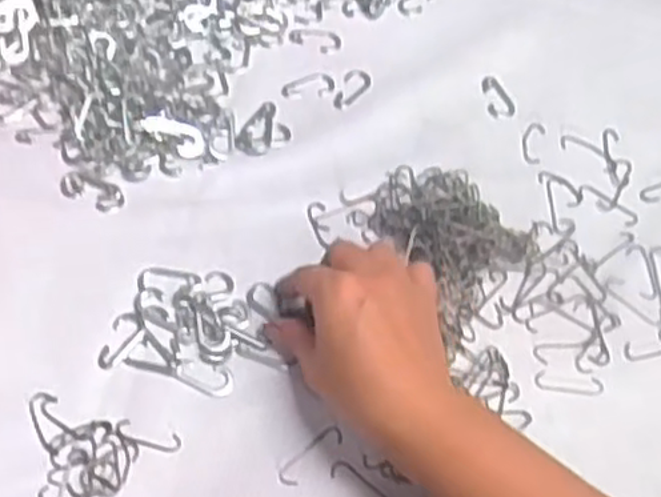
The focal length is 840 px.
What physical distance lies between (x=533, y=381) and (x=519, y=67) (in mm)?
245

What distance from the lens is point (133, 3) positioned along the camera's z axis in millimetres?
606

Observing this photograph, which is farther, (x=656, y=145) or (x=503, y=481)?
(x=656, y=145)

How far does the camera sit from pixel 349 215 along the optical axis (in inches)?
21.00

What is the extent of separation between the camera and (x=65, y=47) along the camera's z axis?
576 mm

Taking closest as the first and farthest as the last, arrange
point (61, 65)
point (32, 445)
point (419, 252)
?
point (32, 445)
point (419, 252)
point (61, 65)

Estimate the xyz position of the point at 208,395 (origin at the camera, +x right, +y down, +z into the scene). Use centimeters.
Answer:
(-6.8, 8.2, 46.0)

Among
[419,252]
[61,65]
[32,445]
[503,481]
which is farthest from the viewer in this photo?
[61,65]

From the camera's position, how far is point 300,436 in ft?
1.481

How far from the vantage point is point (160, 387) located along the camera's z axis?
0.460 m

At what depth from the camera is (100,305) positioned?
48.4cm

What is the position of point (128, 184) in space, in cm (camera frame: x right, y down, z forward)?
(-12.6, -3.9, 52.9)

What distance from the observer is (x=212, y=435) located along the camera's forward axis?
1.468 ft

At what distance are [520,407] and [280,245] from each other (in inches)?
6.76

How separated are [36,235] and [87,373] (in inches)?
3.91

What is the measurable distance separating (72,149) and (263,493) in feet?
0.824

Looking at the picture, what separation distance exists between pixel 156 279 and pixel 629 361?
0.929ft

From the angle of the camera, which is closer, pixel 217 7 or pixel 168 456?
pixel 168 456

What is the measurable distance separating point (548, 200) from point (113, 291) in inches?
11.08

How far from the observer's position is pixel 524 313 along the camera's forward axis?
1.662 ft

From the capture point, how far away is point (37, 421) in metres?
0.442

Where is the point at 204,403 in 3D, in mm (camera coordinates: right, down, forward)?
(-70, 86, 456)

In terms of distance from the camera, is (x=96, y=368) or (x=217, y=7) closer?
(x=96, y=368)
